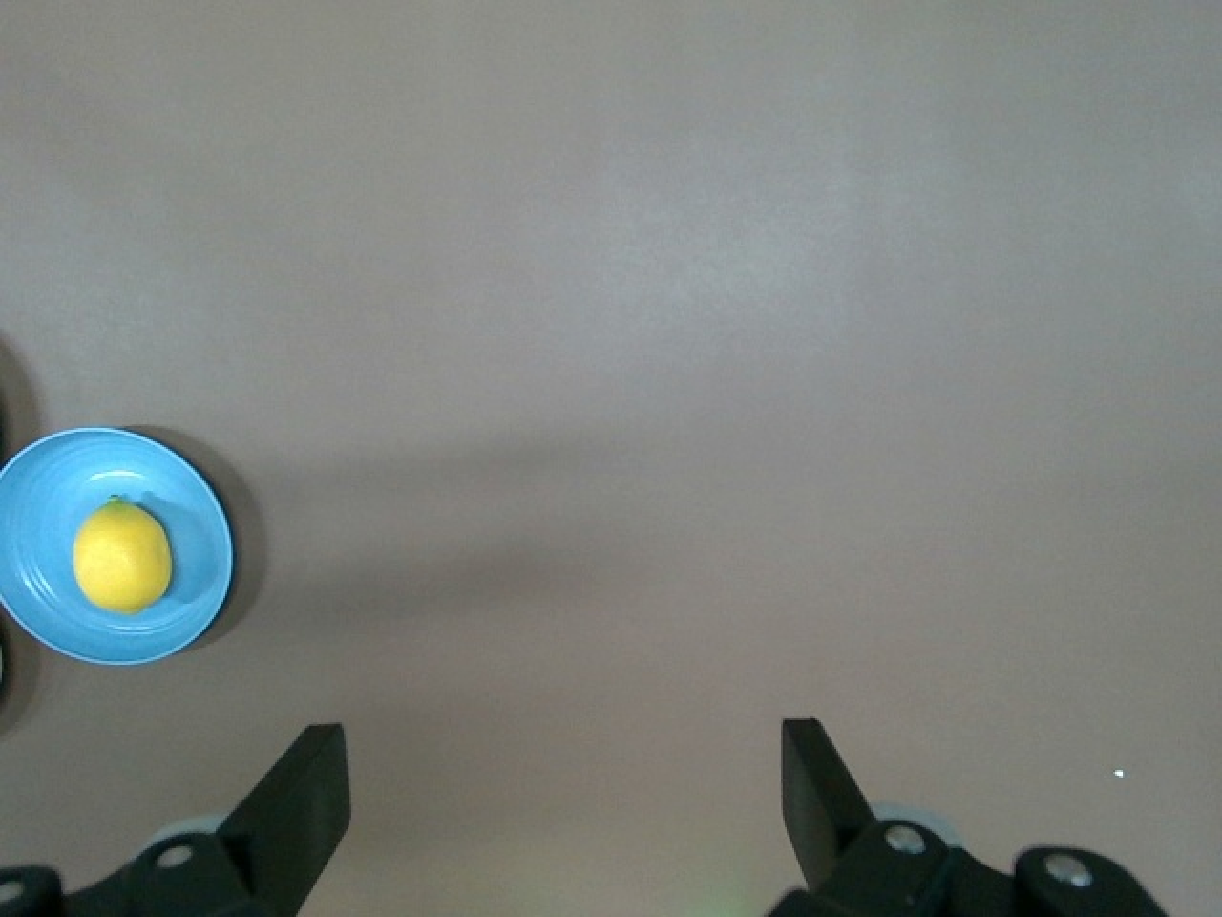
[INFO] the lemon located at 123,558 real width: 8.0 cm
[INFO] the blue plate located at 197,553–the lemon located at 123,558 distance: 5.8 cm
